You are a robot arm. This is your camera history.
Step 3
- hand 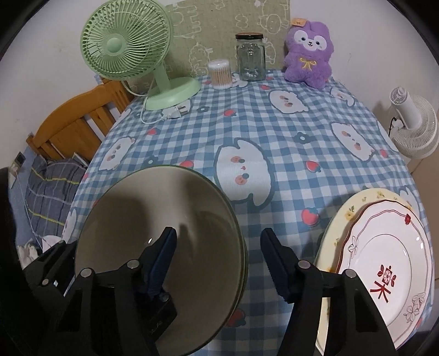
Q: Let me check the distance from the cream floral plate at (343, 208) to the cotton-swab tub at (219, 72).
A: 38.7 cm
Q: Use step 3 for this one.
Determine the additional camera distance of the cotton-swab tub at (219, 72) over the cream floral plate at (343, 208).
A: 20.8 cm
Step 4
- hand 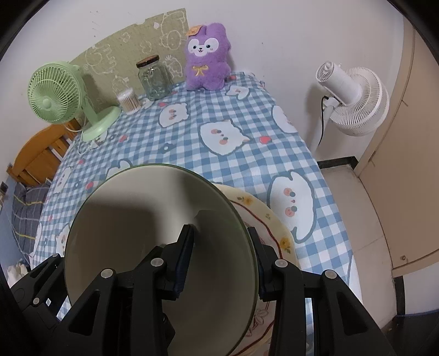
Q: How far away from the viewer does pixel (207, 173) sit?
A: 26.8 cm
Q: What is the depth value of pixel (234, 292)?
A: 7.8 cm
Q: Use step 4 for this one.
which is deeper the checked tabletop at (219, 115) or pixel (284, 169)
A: the checked tabletop at (219, 115)
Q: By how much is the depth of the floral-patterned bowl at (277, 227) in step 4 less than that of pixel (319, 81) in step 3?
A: 16.6 cm
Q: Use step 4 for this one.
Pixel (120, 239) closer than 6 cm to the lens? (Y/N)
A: N
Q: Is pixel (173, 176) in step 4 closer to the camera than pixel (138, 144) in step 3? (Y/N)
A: Y
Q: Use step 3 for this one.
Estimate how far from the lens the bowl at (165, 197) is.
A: 13.2 cm
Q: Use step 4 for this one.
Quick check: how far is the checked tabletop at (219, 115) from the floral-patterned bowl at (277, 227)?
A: 28.3 cm
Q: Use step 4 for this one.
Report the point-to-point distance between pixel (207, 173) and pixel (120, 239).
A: 17.7 cm
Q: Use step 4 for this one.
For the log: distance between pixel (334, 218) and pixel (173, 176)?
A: 21.8 cm
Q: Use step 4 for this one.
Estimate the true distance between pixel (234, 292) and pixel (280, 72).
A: 68.6 cm
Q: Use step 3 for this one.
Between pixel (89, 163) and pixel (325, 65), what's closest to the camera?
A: pixel (325, 65)
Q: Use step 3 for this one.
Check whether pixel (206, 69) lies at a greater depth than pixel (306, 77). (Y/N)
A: Y
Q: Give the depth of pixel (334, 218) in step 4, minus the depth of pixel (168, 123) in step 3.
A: -13.7 cm
